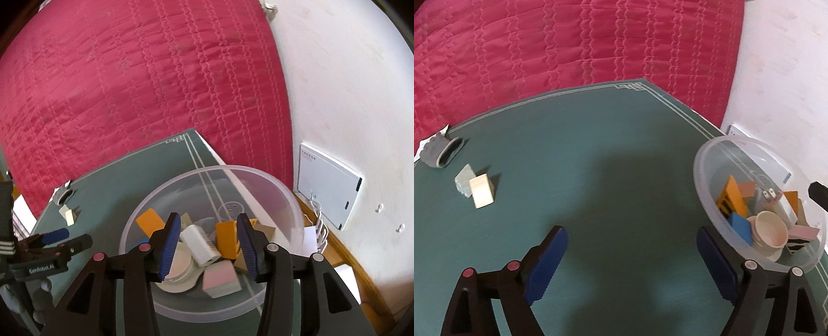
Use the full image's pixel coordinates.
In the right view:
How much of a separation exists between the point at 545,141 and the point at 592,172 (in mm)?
113

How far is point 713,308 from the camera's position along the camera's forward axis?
110 millimetres

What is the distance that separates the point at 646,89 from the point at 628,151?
282 mm

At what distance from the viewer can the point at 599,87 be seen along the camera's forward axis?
0.469m

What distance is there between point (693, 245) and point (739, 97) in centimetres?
86.4

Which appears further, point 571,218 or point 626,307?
point 571,218

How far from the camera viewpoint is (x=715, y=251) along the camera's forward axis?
75mm

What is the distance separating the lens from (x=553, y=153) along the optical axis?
0.861 ft

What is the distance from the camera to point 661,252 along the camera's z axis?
156 millimetres

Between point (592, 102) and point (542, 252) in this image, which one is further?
point (592, 102)

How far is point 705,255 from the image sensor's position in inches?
3.40

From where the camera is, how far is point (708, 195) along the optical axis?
6.39 inches

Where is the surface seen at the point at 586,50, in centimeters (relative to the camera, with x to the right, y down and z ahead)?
(-10.2, -33.4, 43.6)

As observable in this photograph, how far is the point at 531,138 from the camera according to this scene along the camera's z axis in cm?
29.5

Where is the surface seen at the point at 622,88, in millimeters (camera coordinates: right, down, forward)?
(1, -218, 468)

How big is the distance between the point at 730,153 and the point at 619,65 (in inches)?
16.58

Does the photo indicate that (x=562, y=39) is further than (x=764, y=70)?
No

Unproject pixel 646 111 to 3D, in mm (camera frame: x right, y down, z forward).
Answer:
(51, -119, 365)

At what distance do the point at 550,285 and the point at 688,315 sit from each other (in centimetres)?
12.4

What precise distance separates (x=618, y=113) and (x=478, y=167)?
282mm

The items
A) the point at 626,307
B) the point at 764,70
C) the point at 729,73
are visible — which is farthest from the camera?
the point at 729,73

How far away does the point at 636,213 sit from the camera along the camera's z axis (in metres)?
0.190

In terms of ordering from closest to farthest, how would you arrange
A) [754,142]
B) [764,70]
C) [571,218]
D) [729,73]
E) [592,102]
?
[571,218] → [754,142] → [592,102] → [764,70] → [729,73]
